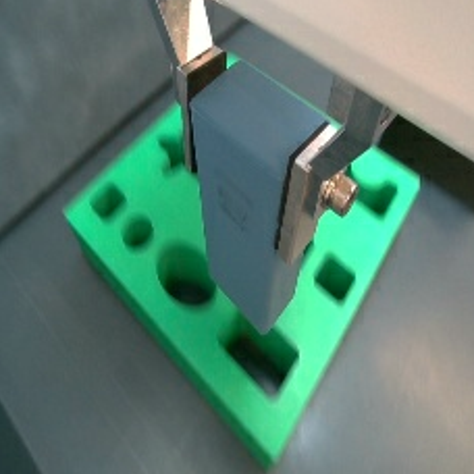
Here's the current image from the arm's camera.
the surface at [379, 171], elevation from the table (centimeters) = 4.9
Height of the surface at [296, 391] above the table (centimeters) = 4.8
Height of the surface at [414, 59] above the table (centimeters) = 23.4
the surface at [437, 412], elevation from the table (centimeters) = 0.0
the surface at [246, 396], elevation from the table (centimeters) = 4.8
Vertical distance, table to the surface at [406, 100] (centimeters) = 22.8
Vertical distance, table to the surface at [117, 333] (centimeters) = 0.0
